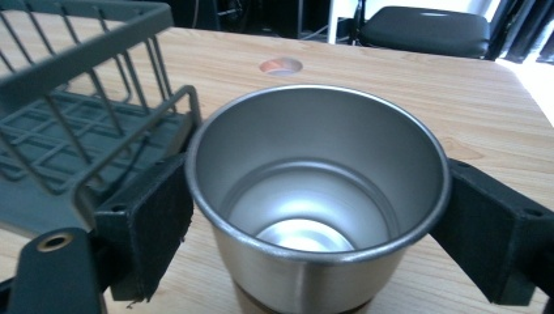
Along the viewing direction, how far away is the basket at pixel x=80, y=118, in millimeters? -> About 185 mm from the camera.
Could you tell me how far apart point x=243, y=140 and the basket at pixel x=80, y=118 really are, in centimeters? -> That's roughly 13.6 cm.
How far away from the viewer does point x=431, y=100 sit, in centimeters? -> Somewhere near 26.6 cm.
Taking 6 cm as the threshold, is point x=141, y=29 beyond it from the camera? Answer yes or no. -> yes
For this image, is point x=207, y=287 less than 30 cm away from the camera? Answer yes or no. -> yes
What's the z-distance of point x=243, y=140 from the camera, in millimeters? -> It's about 115 mm away.
